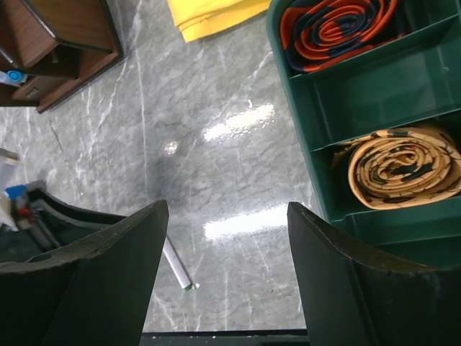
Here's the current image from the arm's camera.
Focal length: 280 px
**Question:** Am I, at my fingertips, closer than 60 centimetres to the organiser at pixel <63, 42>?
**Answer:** yes

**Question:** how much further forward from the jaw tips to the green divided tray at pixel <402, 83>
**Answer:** 14.3 centimetres

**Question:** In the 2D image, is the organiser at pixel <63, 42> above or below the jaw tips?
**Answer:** above

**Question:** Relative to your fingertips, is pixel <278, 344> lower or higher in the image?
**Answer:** lower

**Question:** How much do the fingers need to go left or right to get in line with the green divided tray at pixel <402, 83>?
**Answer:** right 15.4 centimetres

